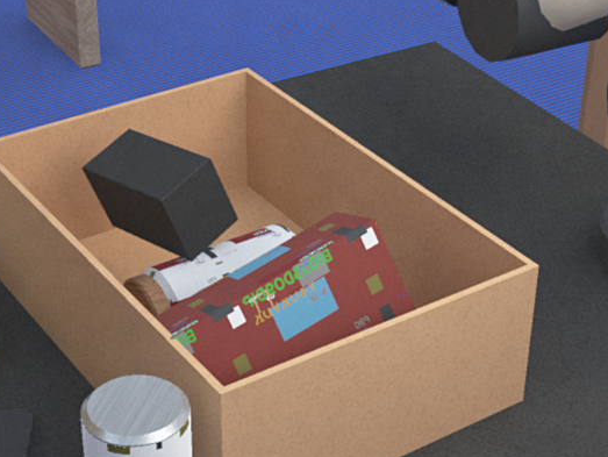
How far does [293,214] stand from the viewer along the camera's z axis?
1252 millimetres

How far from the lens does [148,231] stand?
3.598ft

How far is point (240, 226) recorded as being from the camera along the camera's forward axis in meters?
1.25

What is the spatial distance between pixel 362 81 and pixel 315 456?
0.64 metres

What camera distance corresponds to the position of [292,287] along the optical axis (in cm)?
94.2

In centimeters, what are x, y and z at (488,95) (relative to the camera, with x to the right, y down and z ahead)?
(19.3, -13.9, 147.8)

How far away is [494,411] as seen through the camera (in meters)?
1.04

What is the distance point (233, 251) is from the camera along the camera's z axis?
1.09 m

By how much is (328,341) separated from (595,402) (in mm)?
228

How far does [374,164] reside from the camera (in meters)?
1.12

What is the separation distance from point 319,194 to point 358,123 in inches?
9.25

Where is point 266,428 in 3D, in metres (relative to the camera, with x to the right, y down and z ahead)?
(-0.024, 0.128, 0.903)

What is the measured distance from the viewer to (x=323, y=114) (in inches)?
56.65

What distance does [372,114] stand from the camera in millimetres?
1440

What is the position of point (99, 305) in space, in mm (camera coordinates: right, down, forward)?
(-145, 54, 997)
